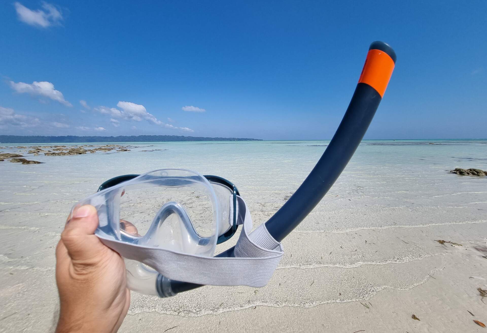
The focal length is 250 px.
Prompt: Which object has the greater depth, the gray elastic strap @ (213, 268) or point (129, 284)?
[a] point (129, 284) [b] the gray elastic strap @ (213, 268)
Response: [a]

